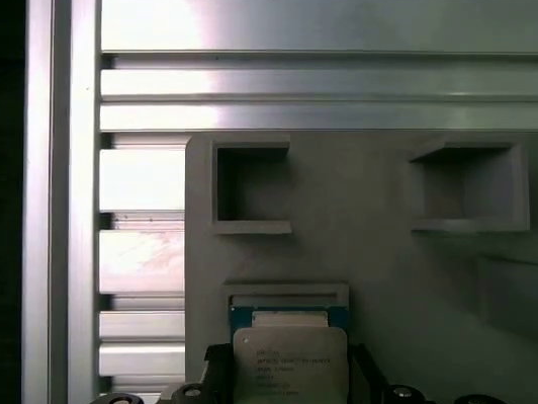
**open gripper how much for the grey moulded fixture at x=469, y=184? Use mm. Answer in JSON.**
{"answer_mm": 51}

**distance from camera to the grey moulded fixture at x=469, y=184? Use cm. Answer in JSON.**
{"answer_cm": 18.9}

